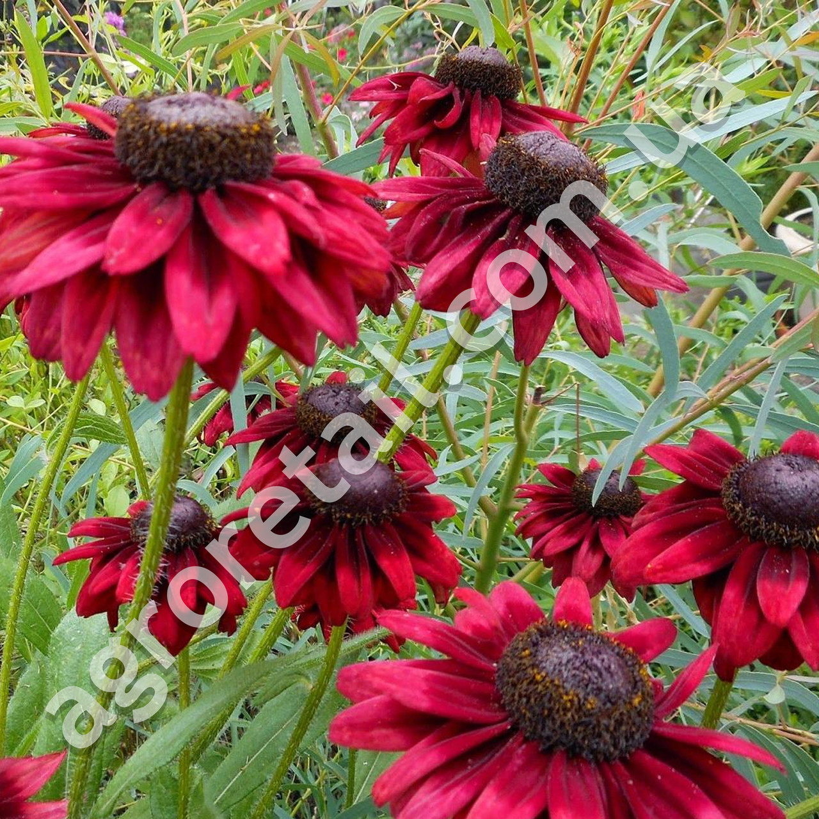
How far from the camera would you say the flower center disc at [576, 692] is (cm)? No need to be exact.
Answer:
Roughly 21 centimeters.
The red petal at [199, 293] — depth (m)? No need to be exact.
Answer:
Roughly 0.19 meters.
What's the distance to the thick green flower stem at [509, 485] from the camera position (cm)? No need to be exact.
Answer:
Roughly 32 centimeters.
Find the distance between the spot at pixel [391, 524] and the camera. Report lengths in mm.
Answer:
Roughly 276 millimeters.
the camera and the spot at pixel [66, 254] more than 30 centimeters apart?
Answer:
No.
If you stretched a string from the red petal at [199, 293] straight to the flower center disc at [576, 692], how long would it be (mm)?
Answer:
Roughly 86 millimeters.
